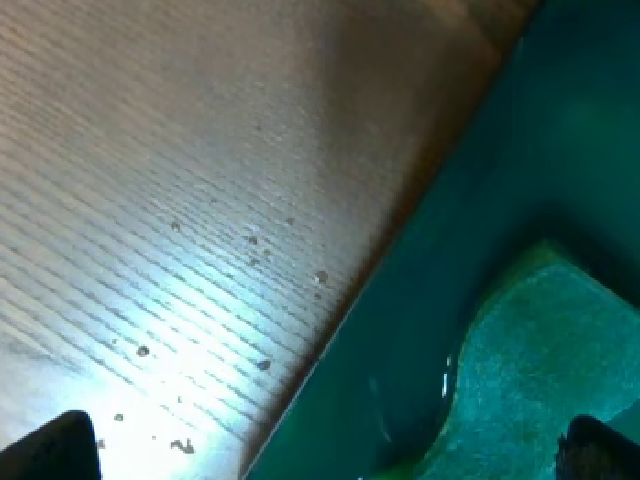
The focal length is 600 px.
Relative to the camera, the spot at pixel x=609, y=105 sits at a depth of 21 centimeters.
From the camera's viewpoint, the farther of the spot at pixel x=624, y=338 and the spot at pixel x=118, y=369 is the spot at pixel x=118, y=369.
A string stretched from the sponge seen at x=545, y=383 to the spot at pixel x=529, y=185 would measure 7 centimeters.
The photo places the sponge seen at x=545, y=383 at a depth of 20 centimeters.
The estimated distance from the spot at pixel x=397, y=369 to the spot at pixel x=609, y=105 is 13 centimeters.
